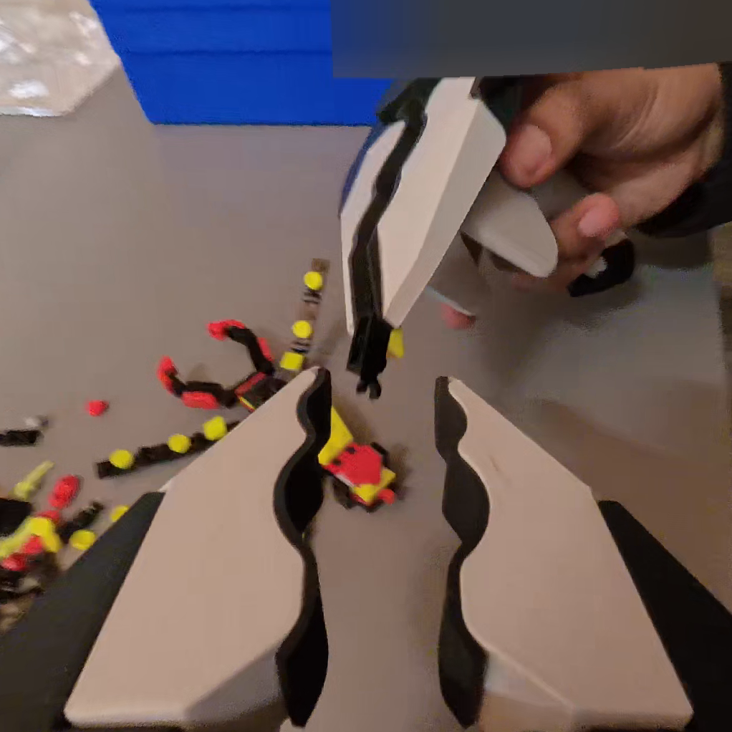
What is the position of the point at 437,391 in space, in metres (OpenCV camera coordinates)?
(0.018, 0.007, 0.143)

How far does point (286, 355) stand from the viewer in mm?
276

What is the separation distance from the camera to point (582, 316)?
310 mm

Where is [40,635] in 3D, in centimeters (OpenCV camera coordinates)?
(-4.0, 3.4, 7.0)

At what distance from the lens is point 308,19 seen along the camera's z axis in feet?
1.322

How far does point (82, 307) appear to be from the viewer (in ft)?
1.110

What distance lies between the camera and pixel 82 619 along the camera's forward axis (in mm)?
72

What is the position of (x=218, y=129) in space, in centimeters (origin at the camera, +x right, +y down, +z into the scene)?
(-10.9, -17.2, 46.7)

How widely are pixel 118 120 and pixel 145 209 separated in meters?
0.127

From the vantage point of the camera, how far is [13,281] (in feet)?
1.170

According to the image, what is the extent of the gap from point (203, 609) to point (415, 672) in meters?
0.149

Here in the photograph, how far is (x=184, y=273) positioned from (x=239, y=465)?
10.83 inches

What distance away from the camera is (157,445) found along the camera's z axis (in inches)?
10.62

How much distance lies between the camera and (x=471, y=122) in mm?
161

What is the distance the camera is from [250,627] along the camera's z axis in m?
0.070
